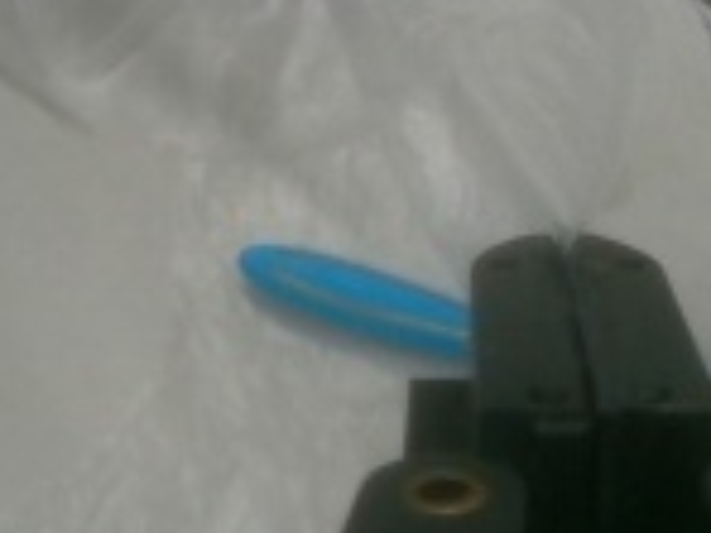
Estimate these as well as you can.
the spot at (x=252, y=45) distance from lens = 25.1 cm
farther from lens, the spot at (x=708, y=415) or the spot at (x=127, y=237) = the spot at (x=127, y=237)
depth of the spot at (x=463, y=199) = 21.8 cm
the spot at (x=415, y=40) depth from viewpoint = 24.2 cm
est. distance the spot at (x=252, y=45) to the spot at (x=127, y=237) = 5.9 cm
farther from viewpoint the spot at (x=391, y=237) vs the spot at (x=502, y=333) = the spot at (x=391, y=237)
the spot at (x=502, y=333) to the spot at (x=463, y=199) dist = 12.9 cm
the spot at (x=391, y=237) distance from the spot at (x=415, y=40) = 5.4 cm
